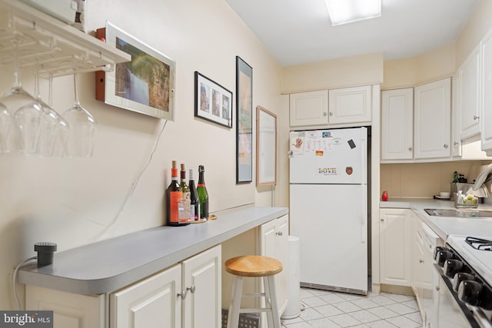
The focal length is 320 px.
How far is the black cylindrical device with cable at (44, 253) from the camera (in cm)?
96.5
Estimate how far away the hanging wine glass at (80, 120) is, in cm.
104.0
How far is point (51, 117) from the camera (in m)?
0.92
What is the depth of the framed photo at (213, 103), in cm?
221.5
